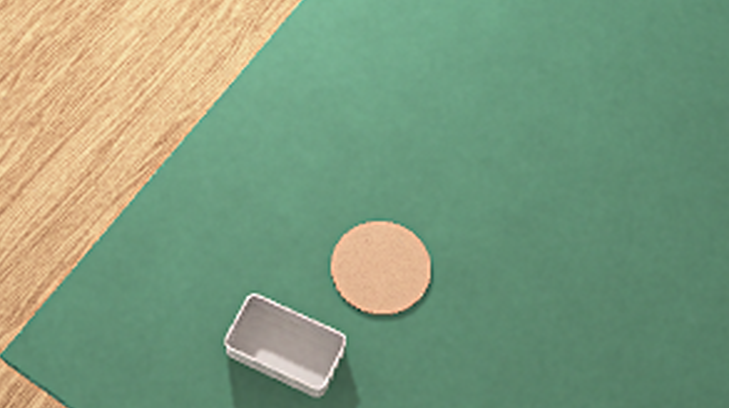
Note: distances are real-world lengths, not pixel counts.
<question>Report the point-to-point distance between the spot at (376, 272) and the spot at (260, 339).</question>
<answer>0.13 meters</answer>
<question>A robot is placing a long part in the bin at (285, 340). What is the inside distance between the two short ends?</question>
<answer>0.10 meters</answer>
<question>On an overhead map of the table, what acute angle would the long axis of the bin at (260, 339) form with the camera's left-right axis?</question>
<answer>24 deg</answer>
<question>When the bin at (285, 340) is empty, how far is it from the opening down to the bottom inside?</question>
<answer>0.03 meters</answer>
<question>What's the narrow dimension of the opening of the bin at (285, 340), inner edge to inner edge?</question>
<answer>0.06 meters</answer>
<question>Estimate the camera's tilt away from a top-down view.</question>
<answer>27 deg</answer>
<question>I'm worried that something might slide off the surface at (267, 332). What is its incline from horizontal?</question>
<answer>0 deg</answer>
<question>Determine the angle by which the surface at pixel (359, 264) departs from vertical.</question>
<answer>90 deg</answer>
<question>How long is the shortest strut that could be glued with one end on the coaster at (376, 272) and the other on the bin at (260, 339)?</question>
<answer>0.04 meters</answer>
